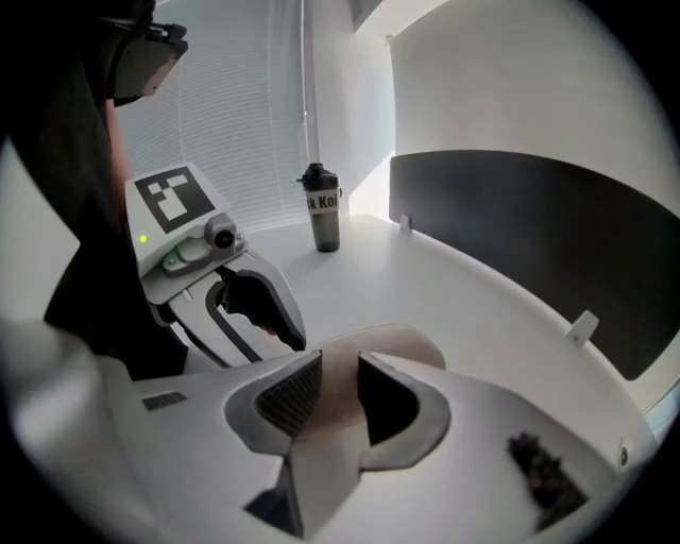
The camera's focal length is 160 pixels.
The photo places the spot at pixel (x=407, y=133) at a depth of 21.4 inches.
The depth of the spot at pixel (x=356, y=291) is 11.1 inches.
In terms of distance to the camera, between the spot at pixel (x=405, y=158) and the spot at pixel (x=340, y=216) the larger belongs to the spot at pixel (x=340, y=216).
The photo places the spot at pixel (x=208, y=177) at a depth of 21.0 inches.
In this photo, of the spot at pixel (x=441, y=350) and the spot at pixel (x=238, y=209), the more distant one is the spot at pixel (x=238, y=209).
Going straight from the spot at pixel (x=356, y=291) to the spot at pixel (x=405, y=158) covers 17.7 inches.
